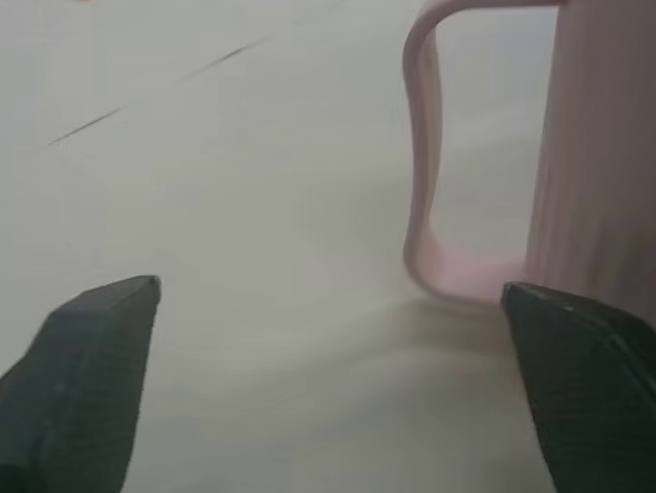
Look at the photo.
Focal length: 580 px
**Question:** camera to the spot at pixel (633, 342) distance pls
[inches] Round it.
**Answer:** 3 in from the camera.

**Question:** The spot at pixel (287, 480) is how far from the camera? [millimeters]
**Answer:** Approximately 118 mm.

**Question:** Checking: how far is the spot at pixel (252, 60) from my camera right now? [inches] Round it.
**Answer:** 13 in.

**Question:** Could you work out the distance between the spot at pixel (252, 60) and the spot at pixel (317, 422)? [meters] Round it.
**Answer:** I get 0.25 m.

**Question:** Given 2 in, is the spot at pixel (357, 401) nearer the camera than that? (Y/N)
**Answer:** N.

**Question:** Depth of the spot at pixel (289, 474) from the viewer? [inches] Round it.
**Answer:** That's 5 in.

